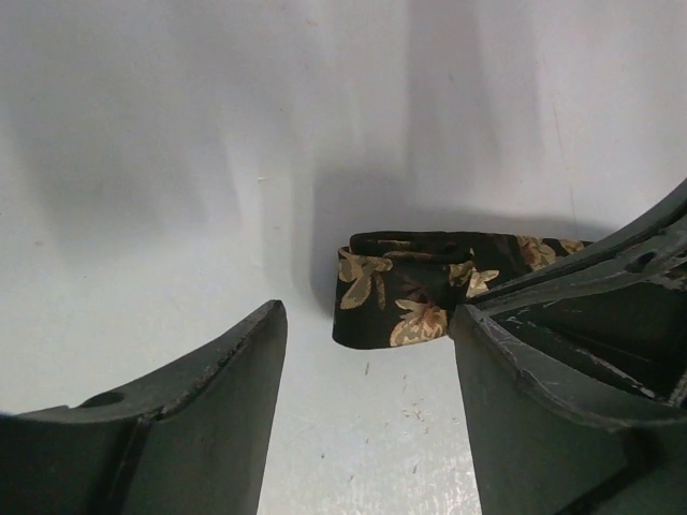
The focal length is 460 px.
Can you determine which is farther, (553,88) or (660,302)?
(553,88)

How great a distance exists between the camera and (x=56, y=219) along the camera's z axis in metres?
0.15

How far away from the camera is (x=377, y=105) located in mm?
199

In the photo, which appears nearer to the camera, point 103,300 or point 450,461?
point 103,300

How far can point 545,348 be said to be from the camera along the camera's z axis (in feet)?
0.53

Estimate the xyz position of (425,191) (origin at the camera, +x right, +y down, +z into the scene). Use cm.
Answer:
(3.9, -3.1, 21.4)

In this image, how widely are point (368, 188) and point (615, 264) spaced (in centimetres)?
10.1

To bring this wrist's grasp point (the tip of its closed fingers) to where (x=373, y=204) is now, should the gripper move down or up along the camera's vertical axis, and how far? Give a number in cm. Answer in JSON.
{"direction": "up", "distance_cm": 4.1}

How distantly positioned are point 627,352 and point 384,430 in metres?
0.11

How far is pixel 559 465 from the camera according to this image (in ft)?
0.21

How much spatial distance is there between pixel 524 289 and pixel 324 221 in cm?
8.3

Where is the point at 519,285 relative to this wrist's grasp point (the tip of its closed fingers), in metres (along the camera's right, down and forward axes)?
(0.059, -0.007, 0.021)

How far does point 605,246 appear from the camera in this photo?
15.6 centimetres

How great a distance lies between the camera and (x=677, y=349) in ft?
0.45

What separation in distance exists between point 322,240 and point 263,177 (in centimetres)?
3.5

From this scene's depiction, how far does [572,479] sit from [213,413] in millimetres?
60

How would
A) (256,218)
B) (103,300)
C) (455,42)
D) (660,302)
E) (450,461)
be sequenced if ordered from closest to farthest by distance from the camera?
(660,302) < (103,300) < (256,218) < (455,42) < (450,461)

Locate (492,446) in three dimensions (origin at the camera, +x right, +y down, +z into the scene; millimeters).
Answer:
(33, 42, 101)

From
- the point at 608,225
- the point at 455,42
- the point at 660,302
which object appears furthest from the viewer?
the point at 608,225

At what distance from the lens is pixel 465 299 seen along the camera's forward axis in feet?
0.61

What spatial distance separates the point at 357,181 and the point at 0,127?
122mm

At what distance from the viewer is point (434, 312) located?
17.7 cm

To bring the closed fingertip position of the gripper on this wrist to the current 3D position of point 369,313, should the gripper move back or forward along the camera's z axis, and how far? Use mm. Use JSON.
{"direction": "forward", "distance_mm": 21}

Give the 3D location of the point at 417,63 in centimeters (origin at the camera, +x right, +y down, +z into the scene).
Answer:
(3.3, -8.7, 20.6)

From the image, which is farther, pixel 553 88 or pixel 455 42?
pixel 553 88

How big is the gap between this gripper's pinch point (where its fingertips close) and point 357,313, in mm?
21

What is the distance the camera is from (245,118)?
17.5 cm
